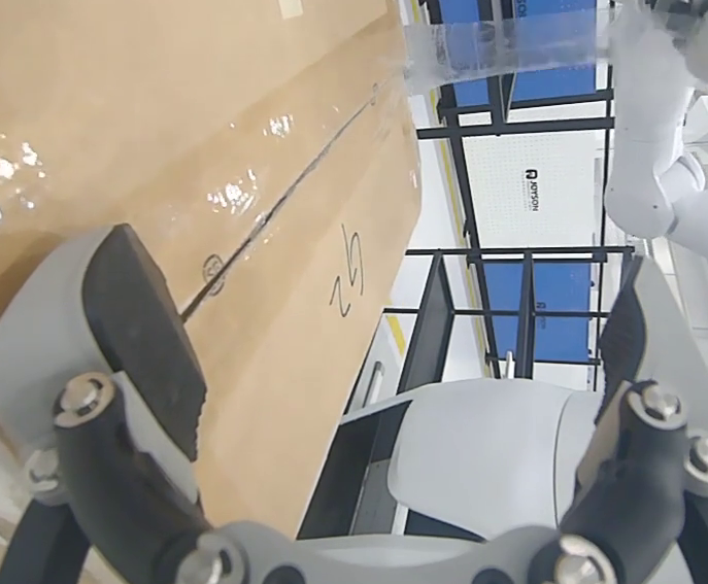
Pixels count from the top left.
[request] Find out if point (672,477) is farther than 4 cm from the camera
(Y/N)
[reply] Y
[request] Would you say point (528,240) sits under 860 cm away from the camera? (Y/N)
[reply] Y
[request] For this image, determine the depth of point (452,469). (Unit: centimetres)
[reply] 54.9 cm
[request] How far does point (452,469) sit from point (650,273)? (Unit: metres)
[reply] 0.488 m
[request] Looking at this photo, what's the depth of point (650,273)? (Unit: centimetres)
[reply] 10.4 cm
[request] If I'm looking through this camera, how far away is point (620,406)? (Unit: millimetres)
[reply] 80 mm
